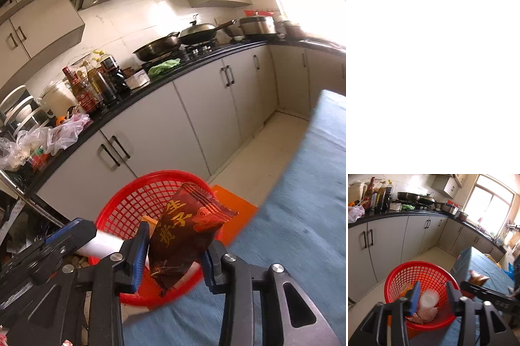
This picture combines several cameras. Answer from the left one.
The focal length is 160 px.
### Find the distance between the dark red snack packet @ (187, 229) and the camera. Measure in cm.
7.6

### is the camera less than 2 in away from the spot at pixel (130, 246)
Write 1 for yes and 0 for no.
0

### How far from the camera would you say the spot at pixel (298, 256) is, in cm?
10.7

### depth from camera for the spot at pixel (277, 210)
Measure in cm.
14.9

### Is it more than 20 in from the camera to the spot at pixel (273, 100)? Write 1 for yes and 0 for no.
1

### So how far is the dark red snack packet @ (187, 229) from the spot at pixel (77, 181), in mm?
662

